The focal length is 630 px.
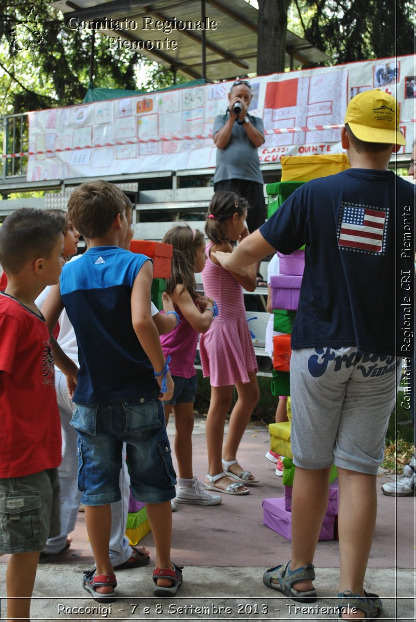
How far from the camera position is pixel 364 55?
1196 centimetres

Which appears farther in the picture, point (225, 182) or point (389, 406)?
point (225, 182)

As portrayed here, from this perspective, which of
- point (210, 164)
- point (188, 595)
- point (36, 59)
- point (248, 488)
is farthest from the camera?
point (36, 59)

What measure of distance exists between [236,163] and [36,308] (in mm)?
5225

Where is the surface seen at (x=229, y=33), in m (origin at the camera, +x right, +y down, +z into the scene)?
(0.41, -5.33, 12.04)

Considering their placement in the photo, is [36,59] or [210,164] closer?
[210,164]

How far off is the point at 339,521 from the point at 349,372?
2.03ft

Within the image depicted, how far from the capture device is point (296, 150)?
8.51m

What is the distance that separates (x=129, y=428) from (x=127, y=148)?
8441 millimetres

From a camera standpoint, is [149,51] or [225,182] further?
[149,51]

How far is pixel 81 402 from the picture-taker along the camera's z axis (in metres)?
2.66

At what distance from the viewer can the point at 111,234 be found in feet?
9.01

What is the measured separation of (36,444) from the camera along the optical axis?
89.4 inches

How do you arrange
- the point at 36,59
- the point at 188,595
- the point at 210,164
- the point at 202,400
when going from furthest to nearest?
the point at 36,59, the point at 210,164, the point at 202,400, the point at 188,595

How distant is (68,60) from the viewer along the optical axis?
1426cm

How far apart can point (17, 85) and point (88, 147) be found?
6671 mm

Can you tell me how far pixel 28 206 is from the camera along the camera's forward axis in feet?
37.2

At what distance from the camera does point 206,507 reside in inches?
160

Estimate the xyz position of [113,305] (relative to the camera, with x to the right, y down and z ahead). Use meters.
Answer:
(-0.39, -0.02, 2.61)

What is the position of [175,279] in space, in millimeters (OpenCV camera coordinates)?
(-194, -189, 3717)

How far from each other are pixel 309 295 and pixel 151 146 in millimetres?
8055

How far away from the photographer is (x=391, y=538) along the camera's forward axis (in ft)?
11.6

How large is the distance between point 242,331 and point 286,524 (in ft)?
4.77
